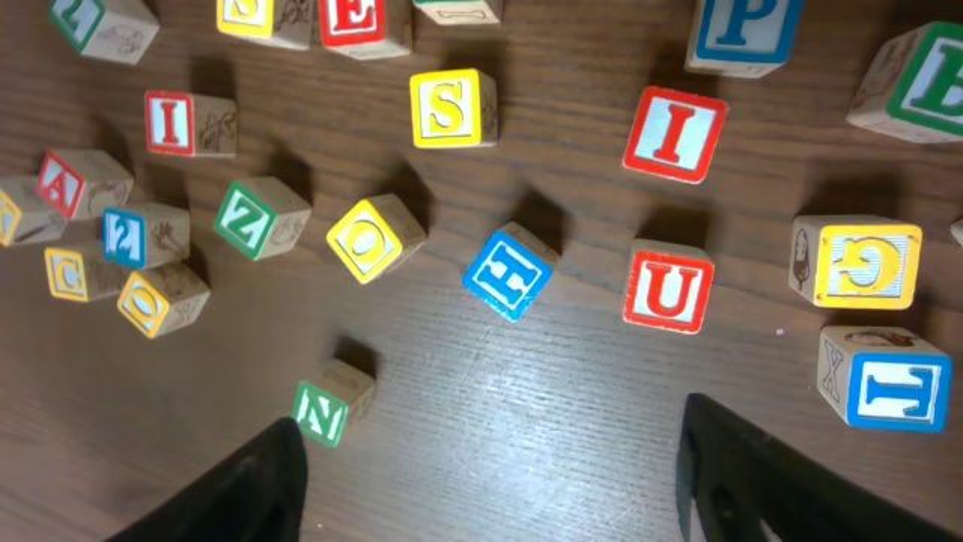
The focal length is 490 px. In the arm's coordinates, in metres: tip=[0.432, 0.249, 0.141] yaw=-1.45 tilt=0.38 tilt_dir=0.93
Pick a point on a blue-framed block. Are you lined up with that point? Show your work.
Blue-framed block: pixel (506, 276)
Going straight down, the gripper lands at: (564, 293)
Offset right in the picture ~ -0.022 m
Offset up in the picture ~ 0.013 m
Picture right, in the arm's axes = (cos(yaw), sin(yaw)) = (cos(-1.45), sin(-1.45)) = (0.121, -0.993)
Picture up, in the arm's axes = (-sin(yaw), cos(yaw)) = (0.993, 0.121)
Move = offset right * picture right + offset up * picture up = -0.022 * (0.121, -0.993) + 0.013 * (0.993, 0.121) = (0.010, 0.023) m
New position = tip + move = (0.432, 0.249) + (0.010, 0.023) = (0.442, 0.272) m
Length of the move = sqrt(0.010**2 + 0.023**2) = 0.025 m
Lined up (within 0.02 m)? 0.025 >= 0.02, so no
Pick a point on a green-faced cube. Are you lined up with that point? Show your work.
Green-faced cube: pixel (265, 213)
Going straight down, the gripper lands at: (564, 293)
Offset right in the picture ~ -0.141 m
Offset up in the picture ~ 0.036 m
Picture right, in the arm's axes = (cos(yaw), sin(yaw)) = (cos(-1.45), sin(-1.45)) = (0.121, -0.993)
Picture up, in the arm's axes = (-sin(yaw), cos(yaw)) = (0.993, 0.121)
Move = offset right * picture right + offset up * picture up = -0.141 * (0.121, -0.993) + 0.036 * (0.993, 0.121) = (0.019, 0.144) m
New position = tip + move = (0.432, 0.249) + (0.019, 0.144) = (0.451, 0.393) m
Length of the move = sqrt(0.019**2 + 0.144**2) = 0.145 m
Lined up (within 0.02 m)? 0.145 >= 0.02, so no
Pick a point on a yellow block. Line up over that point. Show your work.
Yellow block: pixel (446, 91)
Going straight down, the gripper lands at: (564, 293)
Offset right in the picture ~ -0.047 m
Offset up in the picture ~ 0.088 m
Picture right, in the arm's axes = (cos(yaw), sin(yaw)) = (cos(-1.45), sin(-1.45)) = (0.121, -0.993)
Picture up, in the arm's axes = (-sin(yaw), cos(yaw)) = (0.993, 0.121)
Move = offset right * picture right + offset up * picture up = -0.047 * (0.121, -0.993) + 0.088 * (0.993, 0.121) = (0.082, 0.057) m
New position = tip + move = (0.432, 0.249) + (0.082, 0.057) = (0.514, 0.306) m
Length of the move = sqrt(0.082**2 + 0.057**2) = 0.100 m
Lined up before moving (within 0.02 m)? 0.100 >= 0.02, so no
